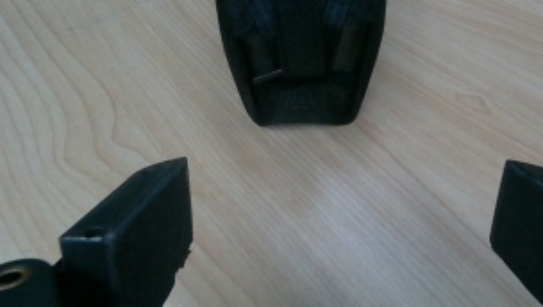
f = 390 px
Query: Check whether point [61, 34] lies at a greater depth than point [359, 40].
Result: yes
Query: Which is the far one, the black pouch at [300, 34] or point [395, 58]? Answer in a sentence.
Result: I think point [395, 58].
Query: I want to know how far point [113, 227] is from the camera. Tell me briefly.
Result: Approximately 6.5 cm.
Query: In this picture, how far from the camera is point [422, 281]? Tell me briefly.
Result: Somewhere near 15.0 cm.
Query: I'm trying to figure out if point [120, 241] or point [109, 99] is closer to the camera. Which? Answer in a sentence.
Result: I'd say point [120, 241].
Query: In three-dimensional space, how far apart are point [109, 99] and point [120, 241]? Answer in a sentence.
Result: They're about 18.9 cm apart.
